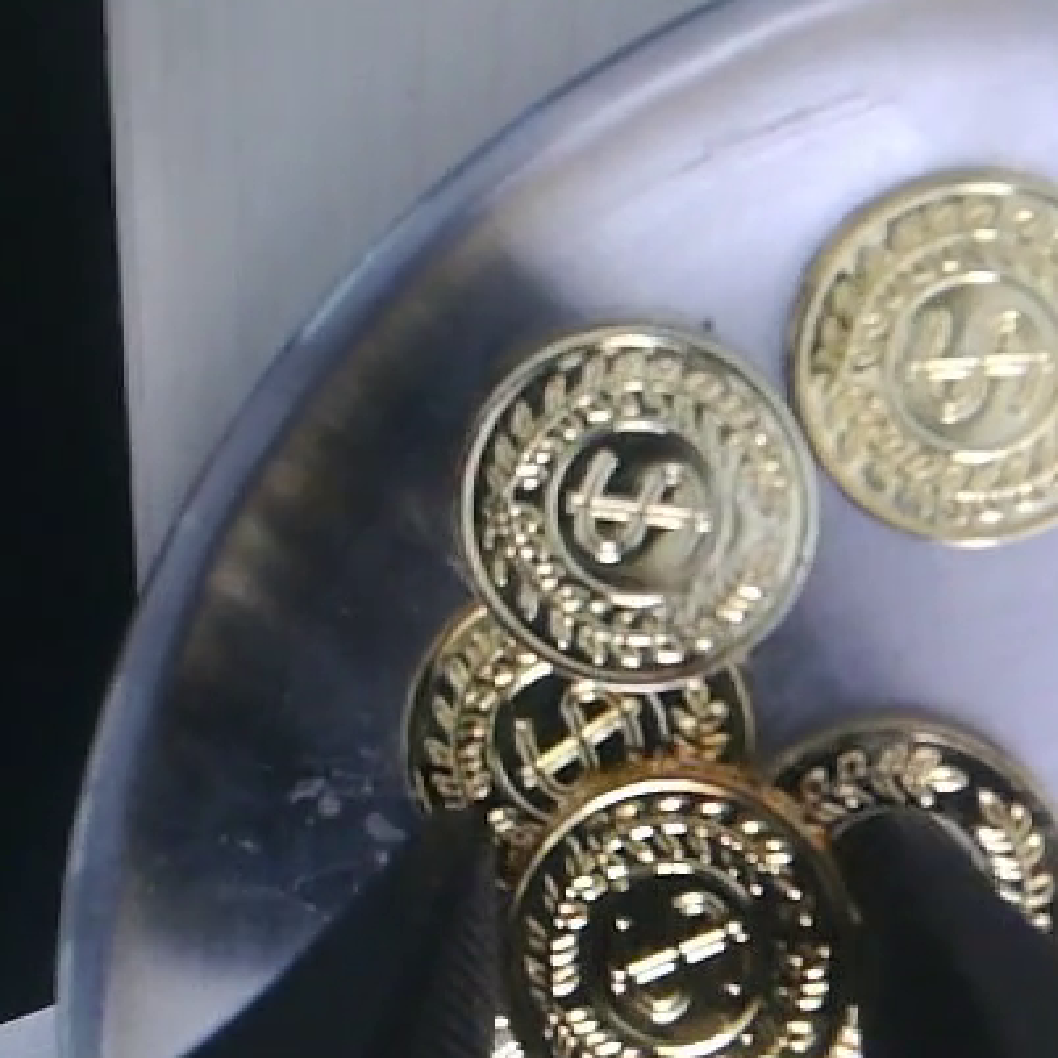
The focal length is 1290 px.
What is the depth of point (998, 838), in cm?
12.8
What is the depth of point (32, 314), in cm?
13.1
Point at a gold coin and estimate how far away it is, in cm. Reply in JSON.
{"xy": [975, 340], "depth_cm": 12.2}
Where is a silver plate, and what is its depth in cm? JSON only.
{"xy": [677, 188], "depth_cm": 11.9}
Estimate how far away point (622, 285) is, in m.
0.121
